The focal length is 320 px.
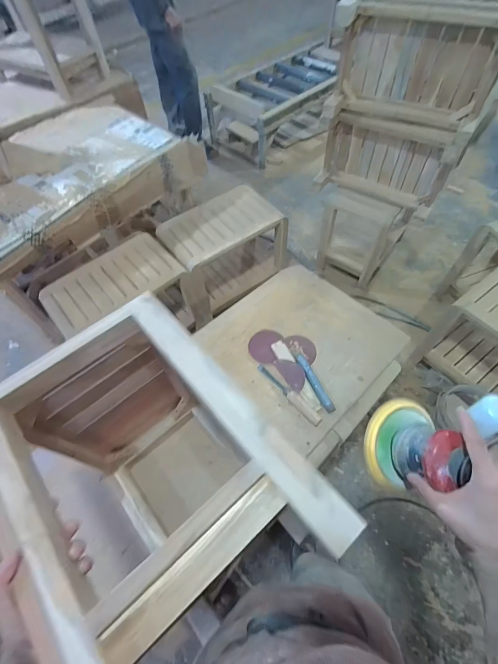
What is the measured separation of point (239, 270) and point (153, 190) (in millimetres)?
575

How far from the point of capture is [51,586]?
0.31 meters

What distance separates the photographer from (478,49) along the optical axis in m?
0.95

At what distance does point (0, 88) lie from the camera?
1.51 metres

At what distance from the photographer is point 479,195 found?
197.6 cm

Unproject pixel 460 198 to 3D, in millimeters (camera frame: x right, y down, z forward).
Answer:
(1341, -843, 2013)

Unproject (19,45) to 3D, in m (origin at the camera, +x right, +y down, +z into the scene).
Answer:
(-1.098, -1.371, 1.520)

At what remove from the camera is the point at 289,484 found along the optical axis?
357mm

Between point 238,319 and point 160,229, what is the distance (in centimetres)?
57.6

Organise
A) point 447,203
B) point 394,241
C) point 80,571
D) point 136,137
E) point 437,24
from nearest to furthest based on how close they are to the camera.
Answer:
1. point 80,571
2. point 437,24
3. point 136,137
4. point 394,241
5. point 447,203

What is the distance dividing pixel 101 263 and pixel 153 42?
1.79 metres

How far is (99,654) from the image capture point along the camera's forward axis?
292mm

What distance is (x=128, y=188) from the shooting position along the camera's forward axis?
4.021 ft

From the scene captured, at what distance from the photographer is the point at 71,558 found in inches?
13.45

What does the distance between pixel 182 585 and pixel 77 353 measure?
1.085ft

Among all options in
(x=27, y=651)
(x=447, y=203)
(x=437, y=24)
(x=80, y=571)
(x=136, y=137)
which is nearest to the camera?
(x=27, y=651)

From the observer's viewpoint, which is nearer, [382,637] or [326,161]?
[382,637]

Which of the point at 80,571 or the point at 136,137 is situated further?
the point at 136,137

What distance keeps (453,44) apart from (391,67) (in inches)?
7.12

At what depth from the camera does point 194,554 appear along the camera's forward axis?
329 mm

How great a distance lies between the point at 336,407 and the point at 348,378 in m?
0.10

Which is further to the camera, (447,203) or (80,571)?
(447,203)

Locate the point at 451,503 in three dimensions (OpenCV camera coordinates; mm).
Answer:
(213, 181, 334)
